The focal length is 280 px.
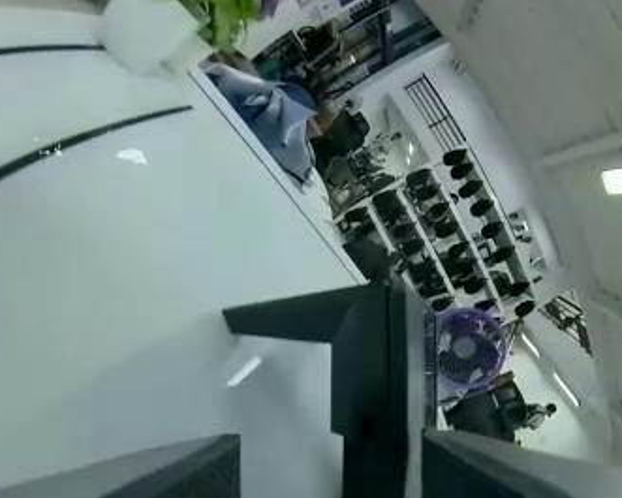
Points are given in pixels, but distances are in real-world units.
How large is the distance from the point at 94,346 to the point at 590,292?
15.934ft

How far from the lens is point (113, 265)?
0.418 feet

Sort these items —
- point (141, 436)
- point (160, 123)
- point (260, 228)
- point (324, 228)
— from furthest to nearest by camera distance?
point (324, 228) > point (260, 228) > point (160, 123) > point (141, 436)

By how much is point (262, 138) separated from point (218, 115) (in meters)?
0.500

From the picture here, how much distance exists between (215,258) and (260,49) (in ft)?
14.879

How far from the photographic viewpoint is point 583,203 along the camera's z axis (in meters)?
2.498

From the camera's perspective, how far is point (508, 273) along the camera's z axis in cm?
284.4

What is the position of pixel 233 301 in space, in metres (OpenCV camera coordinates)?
(-0.053, 0.035, 0.191)

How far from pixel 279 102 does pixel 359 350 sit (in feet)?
2.690

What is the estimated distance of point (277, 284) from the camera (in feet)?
0.828

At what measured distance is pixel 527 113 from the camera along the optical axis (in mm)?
2860

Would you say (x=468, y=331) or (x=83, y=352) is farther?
(x=468, y=331)

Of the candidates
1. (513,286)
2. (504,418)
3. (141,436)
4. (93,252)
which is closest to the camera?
(141,436)

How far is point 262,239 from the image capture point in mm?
272

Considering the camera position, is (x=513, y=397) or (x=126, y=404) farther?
(x=513, y=397)

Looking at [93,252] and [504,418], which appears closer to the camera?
[93,252]

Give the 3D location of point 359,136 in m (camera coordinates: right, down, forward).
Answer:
(0.559, -1.351, 3.318)

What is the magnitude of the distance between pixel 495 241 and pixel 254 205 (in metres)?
3.266

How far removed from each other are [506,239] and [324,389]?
329.7cm

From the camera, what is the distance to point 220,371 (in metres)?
0.148

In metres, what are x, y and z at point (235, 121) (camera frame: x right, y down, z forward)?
(-0.099, -0.170, 0.367)

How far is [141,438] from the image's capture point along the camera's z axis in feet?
0.301

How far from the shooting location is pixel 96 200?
13.7 cm
